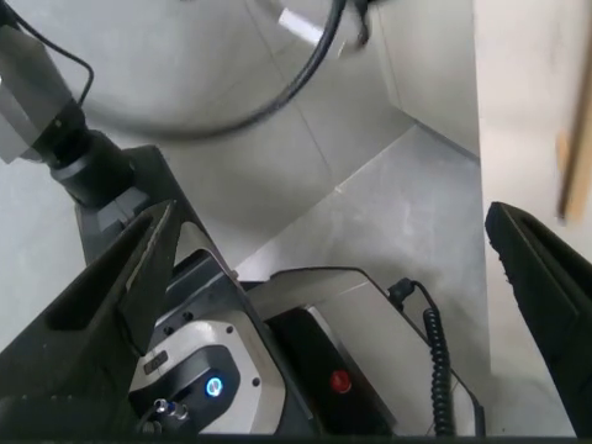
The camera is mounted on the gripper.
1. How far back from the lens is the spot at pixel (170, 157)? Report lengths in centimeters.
Roughly 77.1 centimeters from the viewpoint.
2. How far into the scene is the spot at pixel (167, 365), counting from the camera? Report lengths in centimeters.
About 39.3 centimeters from the camera.
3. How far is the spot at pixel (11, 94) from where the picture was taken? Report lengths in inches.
Looks like 14.8 inches.
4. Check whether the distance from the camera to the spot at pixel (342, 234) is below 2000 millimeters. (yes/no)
Yes
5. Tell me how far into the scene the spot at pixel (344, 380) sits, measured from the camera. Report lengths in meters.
Its depth is about 0.549 meters.
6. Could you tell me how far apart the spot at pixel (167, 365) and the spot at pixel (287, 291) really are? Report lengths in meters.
Close to 0.294 meters.
